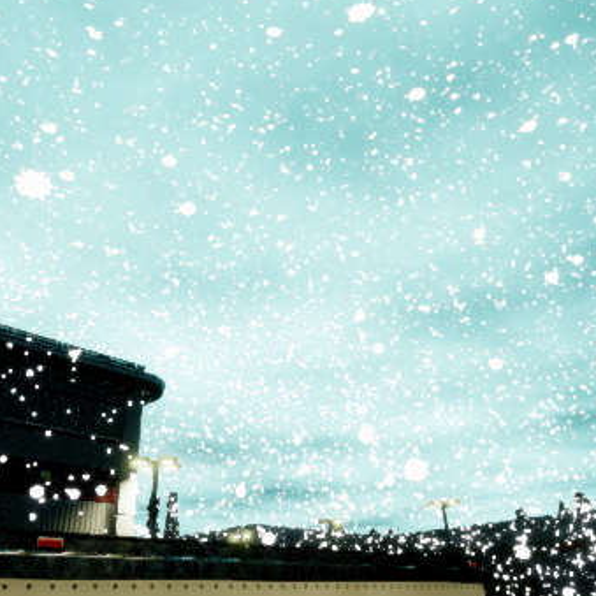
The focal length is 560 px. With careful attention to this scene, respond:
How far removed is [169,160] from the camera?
6415 mm

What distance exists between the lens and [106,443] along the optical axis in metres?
26.1

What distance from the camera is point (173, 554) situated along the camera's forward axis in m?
3.34

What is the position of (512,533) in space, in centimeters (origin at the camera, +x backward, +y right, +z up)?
(-6048, 2232, -2513)

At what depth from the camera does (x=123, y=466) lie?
85.8 ft

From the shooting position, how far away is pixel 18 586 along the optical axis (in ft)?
8.55

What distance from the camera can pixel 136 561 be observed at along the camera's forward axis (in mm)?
3093

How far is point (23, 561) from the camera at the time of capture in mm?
2653

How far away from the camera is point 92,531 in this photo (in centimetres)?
2403

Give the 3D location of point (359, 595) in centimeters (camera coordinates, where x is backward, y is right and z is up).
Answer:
(-440, 46, -235)

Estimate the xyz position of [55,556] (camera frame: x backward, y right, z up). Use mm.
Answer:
(-2774, -1260, -1335)

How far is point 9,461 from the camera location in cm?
2250

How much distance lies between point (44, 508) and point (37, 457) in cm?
215
